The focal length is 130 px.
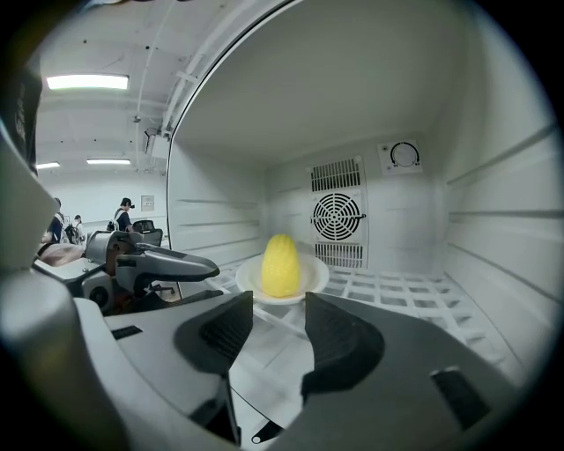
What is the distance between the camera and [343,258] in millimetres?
219

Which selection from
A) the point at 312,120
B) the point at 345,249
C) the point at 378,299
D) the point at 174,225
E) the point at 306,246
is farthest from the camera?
the point at 306,246

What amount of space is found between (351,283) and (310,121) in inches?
8.99

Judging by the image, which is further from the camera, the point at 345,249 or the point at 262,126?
the point at 345,249

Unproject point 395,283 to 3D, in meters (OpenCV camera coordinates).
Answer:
(0.151, 0.074, 0.130)

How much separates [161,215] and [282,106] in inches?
147.11

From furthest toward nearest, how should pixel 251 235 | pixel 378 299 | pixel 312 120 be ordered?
1. pixel 251 235
2. pixel 312 120
3. pixel 378 299

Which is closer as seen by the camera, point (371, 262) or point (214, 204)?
point (371, 262)

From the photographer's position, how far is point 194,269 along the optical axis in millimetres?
110

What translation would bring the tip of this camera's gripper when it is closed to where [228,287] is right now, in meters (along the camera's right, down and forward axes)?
(-0.056, 0.027, 0.051)

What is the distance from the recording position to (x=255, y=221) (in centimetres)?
30.6

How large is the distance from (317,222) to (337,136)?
6.11 inches

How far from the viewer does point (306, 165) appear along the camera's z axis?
0.810 ft

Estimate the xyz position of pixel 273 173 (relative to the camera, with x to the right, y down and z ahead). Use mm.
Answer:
(-9, -122, 297)

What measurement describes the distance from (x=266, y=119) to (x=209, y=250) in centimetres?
22.8

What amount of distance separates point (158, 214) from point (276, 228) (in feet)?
11.812

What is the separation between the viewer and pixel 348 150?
0.641 feet

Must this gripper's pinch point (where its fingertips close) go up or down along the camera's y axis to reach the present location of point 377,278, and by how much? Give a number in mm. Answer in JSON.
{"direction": "down", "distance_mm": 20}

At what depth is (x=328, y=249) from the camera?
0.772 ft

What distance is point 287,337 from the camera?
23.4 cm

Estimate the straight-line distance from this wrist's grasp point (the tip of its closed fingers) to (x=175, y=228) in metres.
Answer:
0.174

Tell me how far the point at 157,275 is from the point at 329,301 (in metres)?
0.147

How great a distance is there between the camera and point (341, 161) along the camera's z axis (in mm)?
206

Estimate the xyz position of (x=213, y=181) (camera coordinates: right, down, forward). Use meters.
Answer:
(-0.117, -0.080, 0.225)

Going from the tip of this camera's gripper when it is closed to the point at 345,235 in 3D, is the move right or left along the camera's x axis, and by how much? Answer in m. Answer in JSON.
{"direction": "right", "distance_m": 0.123}

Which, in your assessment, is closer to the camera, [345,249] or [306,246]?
[345,249]

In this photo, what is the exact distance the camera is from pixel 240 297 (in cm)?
9.6
